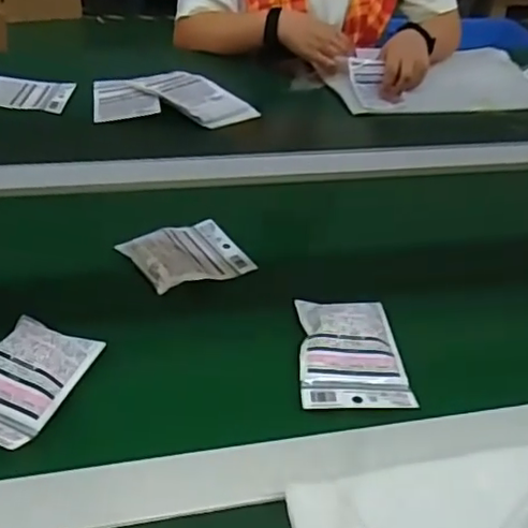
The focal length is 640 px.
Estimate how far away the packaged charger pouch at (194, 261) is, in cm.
71.2
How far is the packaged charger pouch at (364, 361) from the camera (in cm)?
60.3
